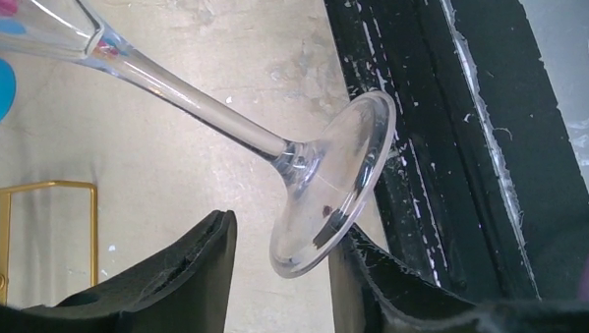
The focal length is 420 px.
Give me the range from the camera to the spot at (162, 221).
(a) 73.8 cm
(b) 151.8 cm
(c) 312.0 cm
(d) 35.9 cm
(d) 35.9 cm
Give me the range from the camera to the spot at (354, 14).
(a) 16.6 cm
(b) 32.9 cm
(b) 32.9 cm
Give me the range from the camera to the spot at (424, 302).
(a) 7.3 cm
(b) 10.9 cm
(a) 7.3 cm
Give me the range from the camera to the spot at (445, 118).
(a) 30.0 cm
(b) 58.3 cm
(a) 30.0 cm
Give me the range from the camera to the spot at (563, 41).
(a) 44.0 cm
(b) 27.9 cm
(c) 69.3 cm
(b) 27.9 cm
